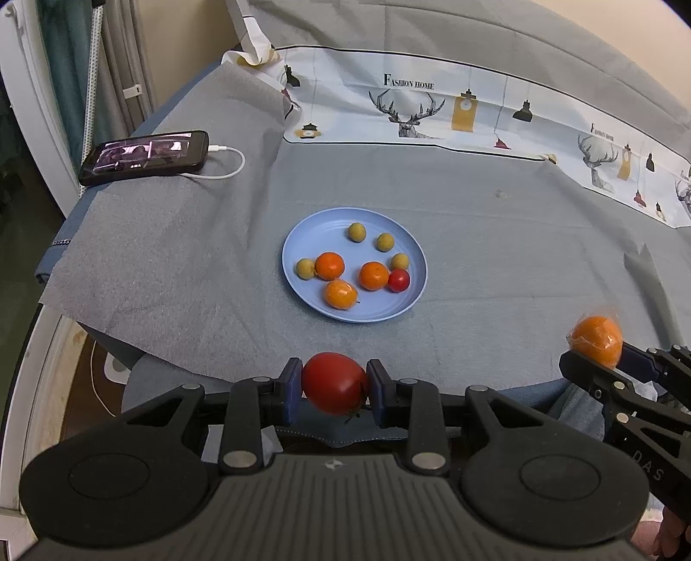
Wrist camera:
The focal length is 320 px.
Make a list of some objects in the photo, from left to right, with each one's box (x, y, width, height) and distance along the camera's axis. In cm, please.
1. black smartphone: [79, 130, 130, 56], 31.0 cm
2. light blue plate: [282, 208, 146, 115], 47.1 cm
3. small yellow-green fruit: [296, 258, 19, 22], 41.4 cm
4. small orange fruit: [315, 252, 30, 29], 41.3 cm
5. small orange fruit: [323, 279, 35, 31], 38.9 cm
6. small yellow-green fruit: [348, 222, 18, 21], 46.5 cm
7. small orange fruit: [358, 262, 31, 29], 41.0 cm
8. small yellow-green fruit: [377, 233, 18, 19], 46.1 cm
9. small red tomato: [388, 269, 22, 24], 41.6 cm
10. small yellow-green fruit: [390, 253, 19, 17], 44.0 cm

